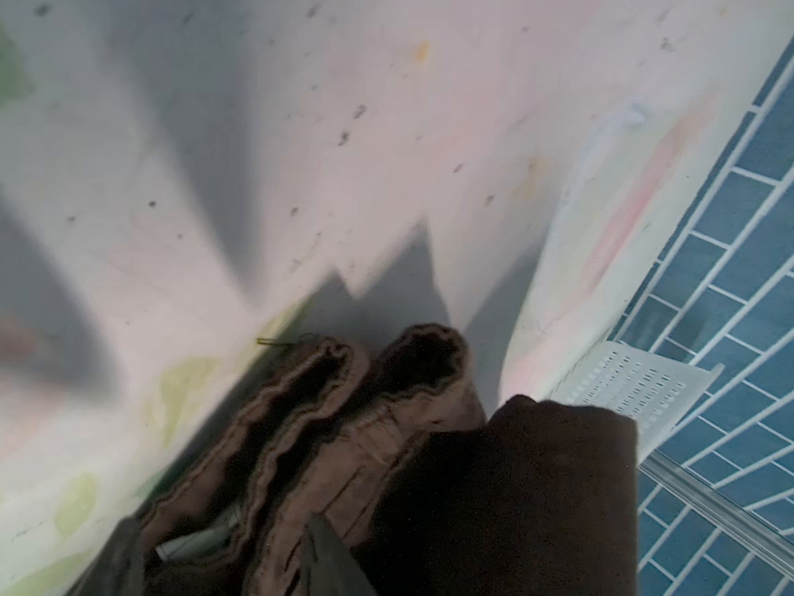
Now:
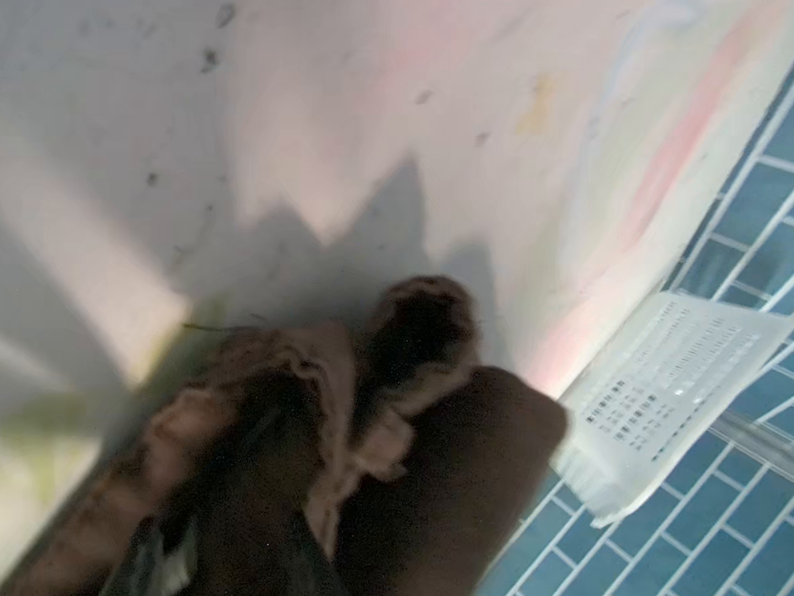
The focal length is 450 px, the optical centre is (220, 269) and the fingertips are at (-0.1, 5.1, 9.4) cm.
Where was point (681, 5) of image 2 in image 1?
[635, 111]
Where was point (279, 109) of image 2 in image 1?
[373, 171]
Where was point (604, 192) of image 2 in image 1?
[568, 248]
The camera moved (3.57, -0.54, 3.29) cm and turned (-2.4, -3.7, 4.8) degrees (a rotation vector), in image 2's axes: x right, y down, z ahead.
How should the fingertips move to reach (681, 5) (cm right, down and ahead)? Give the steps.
Same point in image 1: (635, 111)
Lens distortion: small, but non-square pixels can throw off triangulation
Depth ≈ 16.6 cm
Right of the camera ≈ 17.0 cm
Down from the camera ≈ -9.2 cm
Offset = (right, down, depth) - fingertips = (17.0, -9.2, 16.6) - (-0.1, 5.1, 9.4) = (17.1, -14.3, 7.2) cm
Between the fingers? no
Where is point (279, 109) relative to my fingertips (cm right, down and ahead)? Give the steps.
Same point in image 1: (373, 171)
Lens distortion: small
Corrected for the turn = (373, 171) rotated by (2.4, 3.7, -4.8) degrees = (398, 134)
Disparity in x = 398 - 279 = 119 px
Pixels from centre = 398 - 220 = 178 px
Depth = (focal length · move right - pixels from centre · move ahead) / disparity = (450 · 3.57 - 178 · 3.29) / 119 = (1606.5 - 585.62) / 119 = 1020.88 / 119 = 8.6 cm
Right of the camera = (x - centre x) · depth / focal length = (279 - 220) · 8.6 / 450 = 1.1 cm
Down from the camera = (y - centre y) · depth / focal length = (109 - 269) · 8.6 / 450 = -3.1 cm
Offset = (right, down, depth) - fingertips = (1.1, -3.1, 8.6) - (-0.1, 5.1, 9.4) = (1.2, -8.2, -0.8) cm
Between the fingers? no
